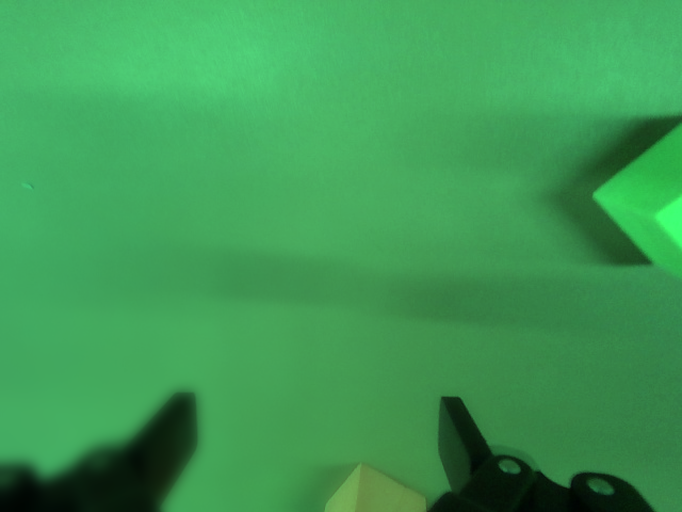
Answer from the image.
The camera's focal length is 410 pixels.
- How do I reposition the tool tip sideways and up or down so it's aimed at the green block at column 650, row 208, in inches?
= right: 5.8 / up: 3.3
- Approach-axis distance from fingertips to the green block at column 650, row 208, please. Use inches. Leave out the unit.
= 1.1
